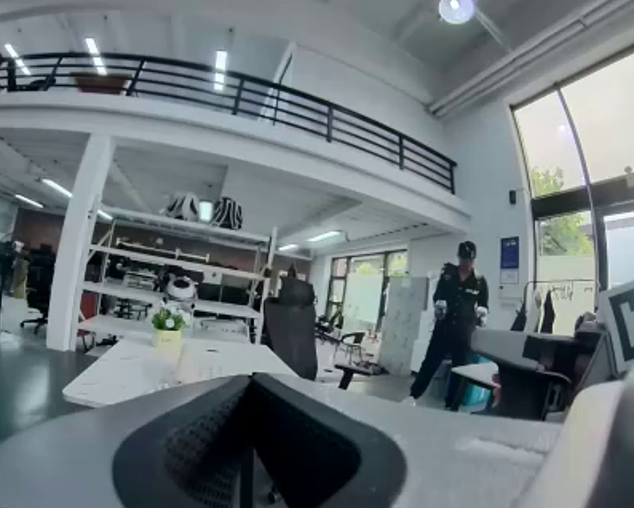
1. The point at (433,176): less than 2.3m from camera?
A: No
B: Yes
A
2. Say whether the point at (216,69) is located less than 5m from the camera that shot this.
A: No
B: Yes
B
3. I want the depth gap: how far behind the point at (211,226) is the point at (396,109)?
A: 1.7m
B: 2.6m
A
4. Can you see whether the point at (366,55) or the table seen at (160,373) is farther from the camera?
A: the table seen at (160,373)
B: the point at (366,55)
B
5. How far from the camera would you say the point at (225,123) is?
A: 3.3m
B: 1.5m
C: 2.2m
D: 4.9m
C
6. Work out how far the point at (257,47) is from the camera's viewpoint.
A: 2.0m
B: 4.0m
B
